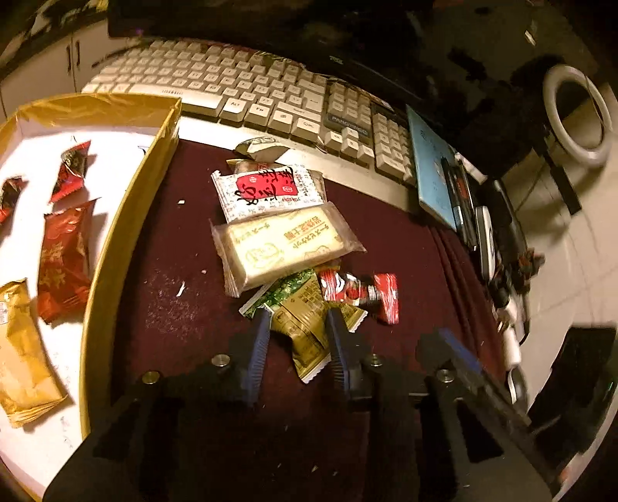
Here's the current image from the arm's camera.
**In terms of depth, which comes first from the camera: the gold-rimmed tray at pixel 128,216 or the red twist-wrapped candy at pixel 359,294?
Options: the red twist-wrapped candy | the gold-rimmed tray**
the gold-rimmed tray

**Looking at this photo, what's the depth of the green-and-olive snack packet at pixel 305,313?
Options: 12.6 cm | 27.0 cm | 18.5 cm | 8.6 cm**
12.6 cm

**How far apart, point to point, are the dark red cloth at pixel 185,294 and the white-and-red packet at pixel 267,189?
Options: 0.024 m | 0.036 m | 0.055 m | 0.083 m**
0.083 m

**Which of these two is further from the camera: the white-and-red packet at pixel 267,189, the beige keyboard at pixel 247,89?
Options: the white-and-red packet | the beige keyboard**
the beige keyboard

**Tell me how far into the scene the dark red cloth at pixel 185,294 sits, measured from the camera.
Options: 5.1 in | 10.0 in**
5.1 in

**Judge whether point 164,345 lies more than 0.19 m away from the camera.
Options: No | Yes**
No

